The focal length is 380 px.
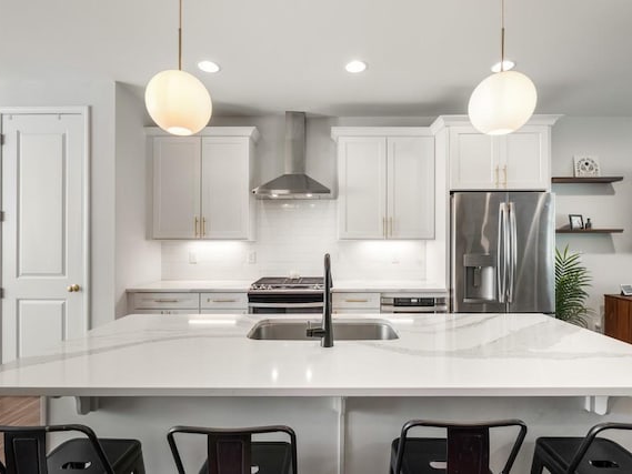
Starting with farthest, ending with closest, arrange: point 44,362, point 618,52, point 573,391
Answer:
point 618,52 → point 44,362 → point 573,391

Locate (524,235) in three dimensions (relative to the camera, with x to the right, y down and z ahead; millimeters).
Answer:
(1732, -9, 3135)

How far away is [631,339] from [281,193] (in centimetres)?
348

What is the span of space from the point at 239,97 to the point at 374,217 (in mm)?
1662

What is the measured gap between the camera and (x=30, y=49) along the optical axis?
8.36ft

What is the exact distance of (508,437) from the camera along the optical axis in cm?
147

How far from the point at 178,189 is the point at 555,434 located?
10.9 feet

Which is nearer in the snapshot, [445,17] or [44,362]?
[44,362]

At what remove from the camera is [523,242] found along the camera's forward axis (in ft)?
10.3

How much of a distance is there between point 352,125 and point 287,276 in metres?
1.70

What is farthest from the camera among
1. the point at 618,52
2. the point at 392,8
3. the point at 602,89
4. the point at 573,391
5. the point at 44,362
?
the point at 602,89

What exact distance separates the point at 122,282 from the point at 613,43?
399 centimetres

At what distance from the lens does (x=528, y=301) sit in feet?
10.3

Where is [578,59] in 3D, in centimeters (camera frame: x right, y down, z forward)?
(185, -126, 267)

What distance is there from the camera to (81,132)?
3029mm

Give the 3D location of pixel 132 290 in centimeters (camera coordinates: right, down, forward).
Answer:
(-157, 46, 320)

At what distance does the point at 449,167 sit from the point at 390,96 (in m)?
0.82

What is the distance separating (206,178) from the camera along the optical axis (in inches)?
141

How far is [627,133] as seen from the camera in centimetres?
388

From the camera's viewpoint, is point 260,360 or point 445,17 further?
point 445,17

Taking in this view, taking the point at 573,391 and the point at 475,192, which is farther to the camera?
the point at 475,192

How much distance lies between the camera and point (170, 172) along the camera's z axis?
3.59 m

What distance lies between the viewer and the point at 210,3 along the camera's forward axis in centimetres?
204
